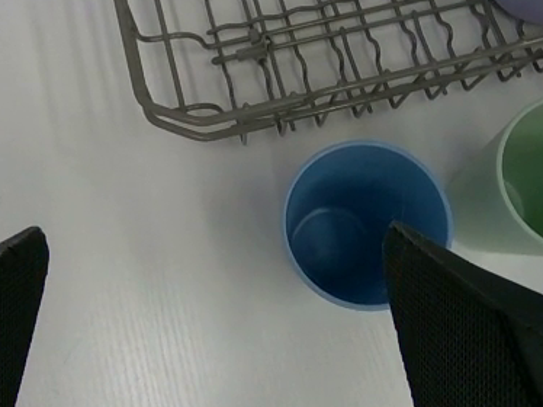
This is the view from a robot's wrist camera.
If the wrist turned the camera away from the blue cup, would it be turning right or left?
left
Swinging the camera right or left would put the blue cup closer to the centre of view. Which is it?
right
